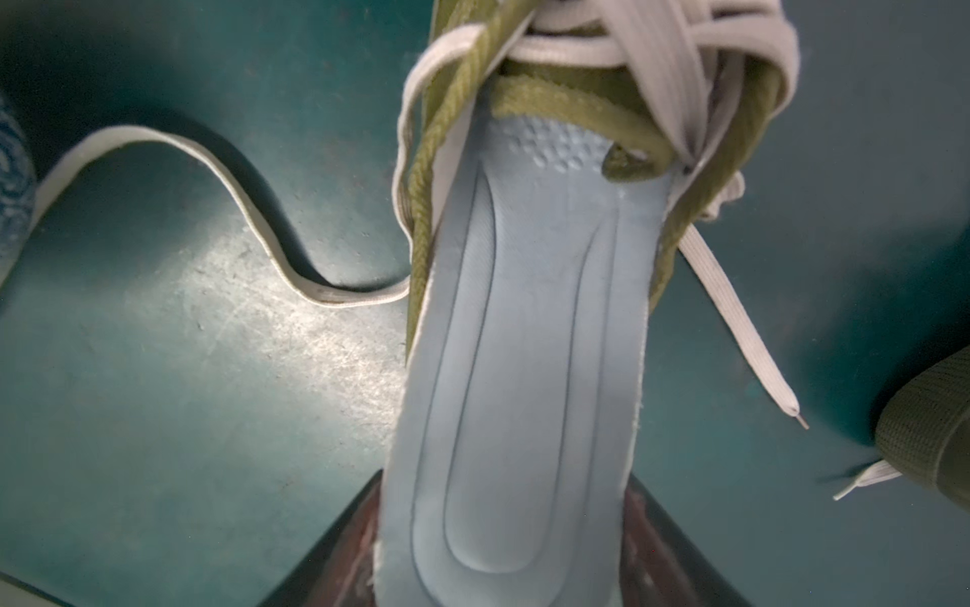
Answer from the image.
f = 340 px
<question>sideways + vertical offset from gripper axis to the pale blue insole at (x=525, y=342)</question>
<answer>right: 0.4 cm, up: 4.1 cm</answer>
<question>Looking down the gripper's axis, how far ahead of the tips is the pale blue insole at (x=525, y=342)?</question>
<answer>1.0 cm</answer>
